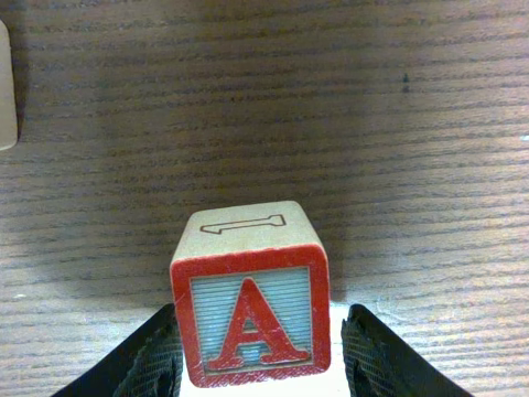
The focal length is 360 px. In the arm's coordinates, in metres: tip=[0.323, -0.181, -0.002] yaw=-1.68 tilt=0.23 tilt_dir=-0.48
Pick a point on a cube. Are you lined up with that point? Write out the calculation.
Cube: pixel (249, 292)
Going straight down, the gripper lands at: (257, 325)
Offset right in the image ≈ -0.003 m
Offset up in the image ≈ 0.021 m
Image right, in the arm's axes = (cos(yaw), sin(yaw)) = (cos(-1.68), sin(-1.68)) = (-0.109, -0.994)
Image up, in the arm's axes = (-sin(yaw), cos(yaw)) = (0.994, -0.109)
Move = offset right * image right + offset up * image up = -0.003 * (-0.109, -0.994) + 0.021 * (0.994, -0.109) = (0.021, 0.001) m
Goal = tip + move = (0.323, -0.181) + (0.021, 0.001) = (0.344, -0.180) m
Length of the move = sqrt(0.021^2 + 0.001^2) = 0.021 m
Lined up (within 0.02 m)? 0.021 >= 0.02, so no
